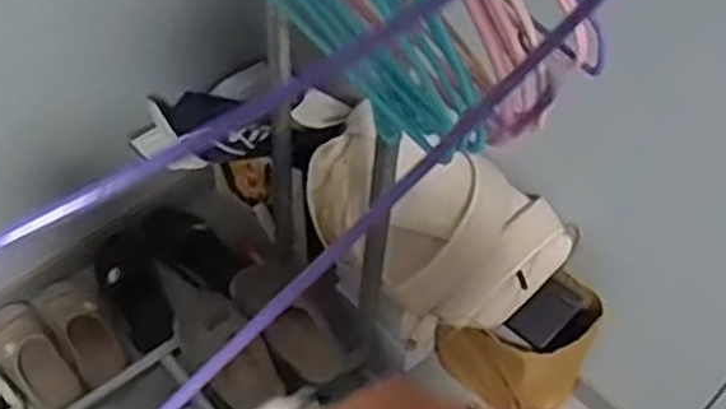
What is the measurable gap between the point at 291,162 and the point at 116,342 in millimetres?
576

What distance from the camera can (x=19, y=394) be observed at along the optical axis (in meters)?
1.65

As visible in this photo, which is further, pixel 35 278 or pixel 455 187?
pixel 35 278

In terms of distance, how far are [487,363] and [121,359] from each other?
755 mm

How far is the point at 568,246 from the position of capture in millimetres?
1411

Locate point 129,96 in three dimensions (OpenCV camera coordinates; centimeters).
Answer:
(-50.5, -23.2, 185.3)

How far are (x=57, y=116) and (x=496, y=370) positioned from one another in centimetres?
105.8

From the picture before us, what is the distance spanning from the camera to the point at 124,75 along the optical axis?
72.07 inches

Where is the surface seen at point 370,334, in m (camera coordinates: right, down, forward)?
(0.013, 0.254, 1.661)

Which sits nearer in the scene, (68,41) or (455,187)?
(455,187)

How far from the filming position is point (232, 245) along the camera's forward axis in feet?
6.26

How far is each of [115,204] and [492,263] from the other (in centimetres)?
84.0

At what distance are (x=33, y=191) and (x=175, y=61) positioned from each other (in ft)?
1.40

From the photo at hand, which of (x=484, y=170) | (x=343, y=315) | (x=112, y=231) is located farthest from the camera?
(x=112, y=231)

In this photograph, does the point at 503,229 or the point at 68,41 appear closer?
the point at 503,229

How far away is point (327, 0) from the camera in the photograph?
59.9 cm

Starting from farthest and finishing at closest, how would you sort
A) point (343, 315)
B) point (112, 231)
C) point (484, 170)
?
1. point (112, 231)
2. point (343, 315)
3. point (484, 170)

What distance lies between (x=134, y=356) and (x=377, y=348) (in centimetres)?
52.1

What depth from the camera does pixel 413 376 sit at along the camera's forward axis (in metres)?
1.69

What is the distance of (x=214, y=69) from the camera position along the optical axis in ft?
6.01

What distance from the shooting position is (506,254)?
4.738 feet

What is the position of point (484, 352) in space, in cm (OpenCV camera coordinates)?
(22.3, 27.2, 157.1)

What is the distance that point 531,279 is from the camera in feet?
4.63
